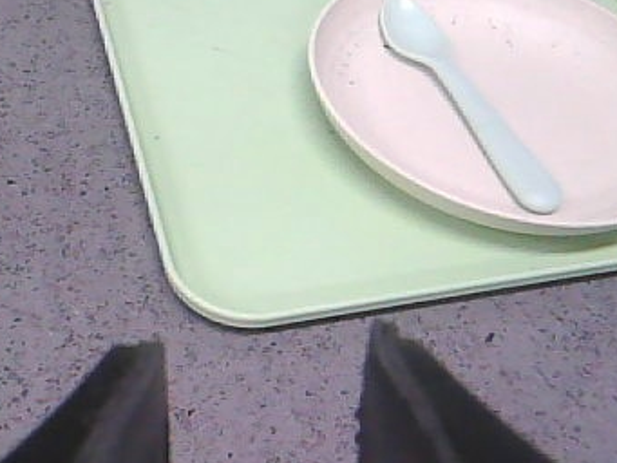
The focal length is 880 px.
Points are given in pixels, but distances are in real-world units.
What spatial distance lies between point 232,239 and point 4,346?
0.10 m

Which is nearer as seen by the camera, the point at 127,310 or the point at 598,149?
the point at 127,310

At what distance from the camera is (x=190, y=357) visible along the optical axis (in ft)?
1.12

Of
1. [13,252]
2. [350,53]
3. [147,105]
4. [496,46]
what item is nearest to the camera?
[13,252]

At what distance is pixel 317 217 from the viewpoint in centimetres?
39.6

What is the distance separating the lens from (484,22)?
509mm

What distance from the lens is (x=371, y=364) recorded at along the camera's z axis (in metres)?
0.12

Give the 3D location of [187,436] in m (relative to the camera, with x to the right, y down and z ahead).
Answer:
(-0.043, 0.073, 0.319)

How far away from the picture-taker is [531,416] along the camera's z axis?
35.1 centimetres

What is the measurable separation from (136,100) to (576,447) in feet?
0.82

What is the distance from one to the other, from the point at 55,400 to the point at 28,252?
0.07 m

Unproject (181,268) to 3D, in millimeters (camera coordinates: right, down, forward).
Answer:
(-52, 15, 365)

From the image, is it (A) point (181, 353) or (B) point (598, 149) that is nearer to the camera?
(A) point (181, 353)

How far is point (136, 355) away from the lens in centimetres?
11.2

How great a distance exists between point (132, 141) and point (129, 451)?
30.8 cm

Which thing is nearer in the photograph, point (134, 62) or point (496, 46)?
point (134, 62)

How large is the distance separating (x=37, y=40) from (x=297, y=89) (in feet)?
0.45

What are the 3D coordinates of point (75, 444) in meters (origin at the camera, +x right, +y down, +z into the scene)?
(-0.023, 0.021, 0.089)

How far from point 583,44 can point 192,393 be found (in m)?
0.31

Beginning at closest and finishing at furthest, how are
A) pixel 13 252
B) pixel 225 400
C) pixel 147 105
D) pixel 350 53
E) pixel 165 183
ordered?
1. pixel 225 400
2. pixel 13 252
3. pixel 165 183
4. pixel 147 105
5. pixel 350 53

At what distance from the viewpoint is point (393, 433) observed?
10.3cm

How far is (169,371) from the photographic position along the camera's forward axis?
1.099ft

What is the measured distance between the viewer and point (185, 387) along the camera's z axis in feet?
1.09
